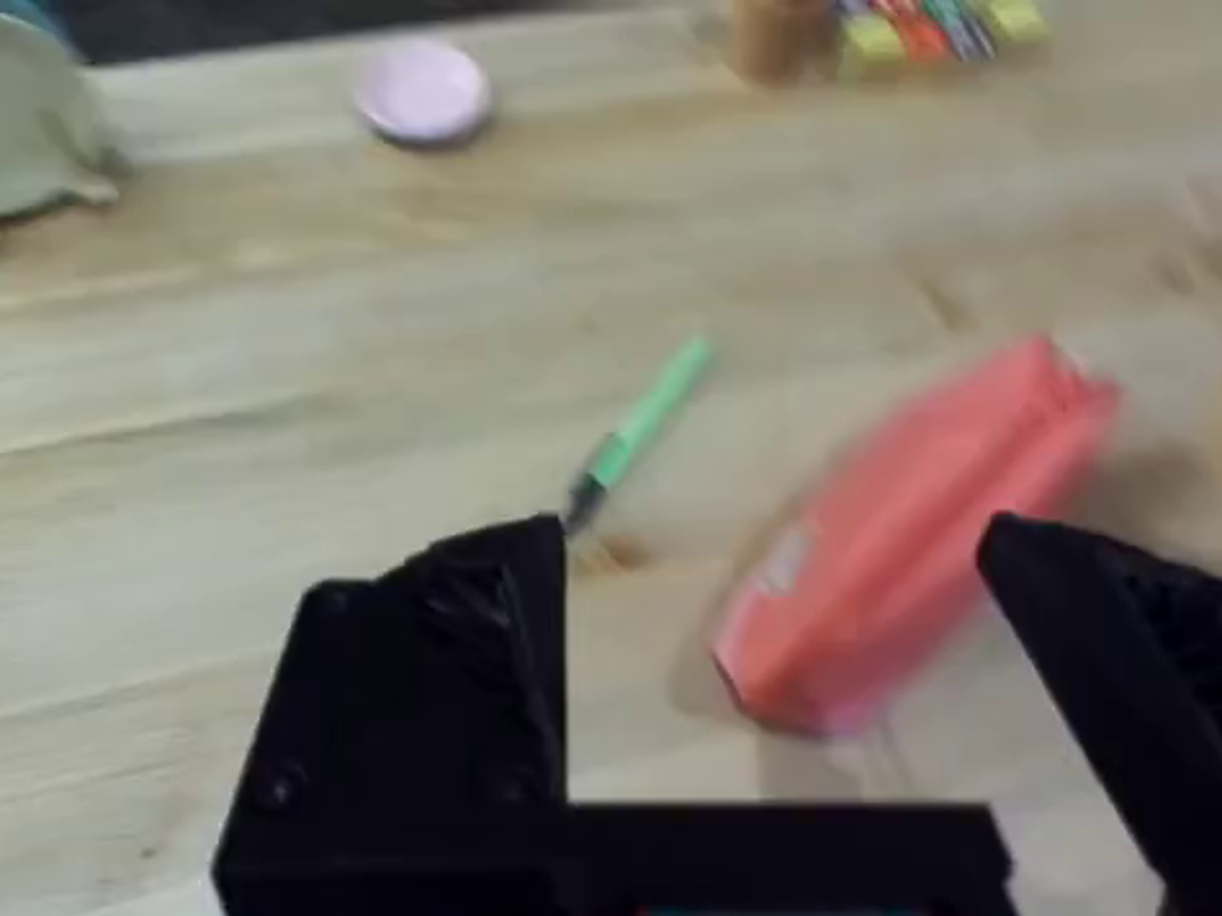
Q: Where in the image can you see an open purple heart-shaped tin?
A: No open purple heart-shaped tin in this image
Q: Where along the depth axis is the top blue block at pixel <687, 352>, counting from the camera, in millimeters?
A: No top blue block in view
